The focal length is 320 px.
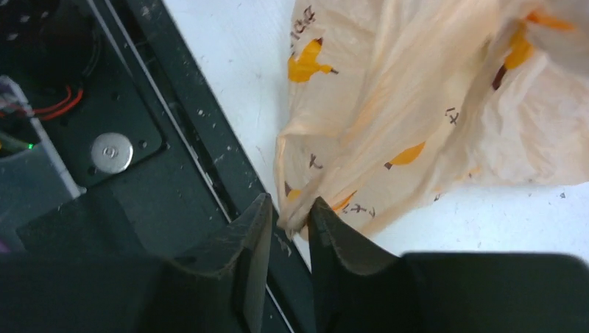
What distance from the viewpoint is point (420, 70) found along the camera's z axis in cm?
19.9

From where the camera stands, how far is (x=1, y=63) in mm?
163

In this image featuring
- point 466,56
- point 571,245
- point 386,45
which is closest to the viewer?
point 386,45

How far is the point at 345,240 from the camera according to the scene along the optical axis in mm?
90

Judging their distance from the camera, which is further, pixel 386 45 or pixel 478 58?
pixel 478 58

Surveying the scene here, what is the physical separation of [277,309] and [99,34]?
0.248 meters

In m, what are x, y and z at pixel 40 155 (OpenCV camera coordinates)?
(-0.187, -0.008, 0.233)

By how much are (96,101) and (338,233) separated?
0.221 m

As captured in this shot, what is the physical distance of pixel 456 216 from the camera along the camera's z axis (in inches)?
10.38

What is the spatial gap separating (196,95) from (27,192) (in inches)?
5.56

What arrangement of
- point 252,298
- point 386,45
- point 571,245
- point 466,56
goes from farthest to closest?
point 571,245 > point 466,56 > point 386,45 > point 252,298

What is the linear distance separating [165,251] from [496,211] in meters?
0.269

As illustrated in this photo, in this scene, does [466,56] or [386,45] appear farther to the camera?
[466,56]

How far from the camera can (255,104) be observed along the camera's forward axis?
9.90 inches

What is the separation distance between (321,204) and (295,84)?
11.4 centimetres

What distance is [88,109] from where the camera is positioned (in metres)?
0.233

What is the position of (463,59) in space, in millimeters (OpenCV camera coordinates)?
(118, -75, 220)

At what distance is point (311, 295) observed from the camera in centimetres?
25.3

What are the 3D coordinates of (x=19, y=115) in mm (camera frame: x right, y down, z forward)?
(-200, -37, 229)

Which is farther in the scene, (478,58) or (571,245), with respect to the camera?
(571,245)

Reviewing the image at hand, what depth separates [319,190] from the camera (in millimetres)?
172

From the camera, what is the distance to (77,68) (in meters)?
0.218

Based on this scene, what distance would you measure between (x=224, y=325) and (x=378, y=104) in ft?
0.518
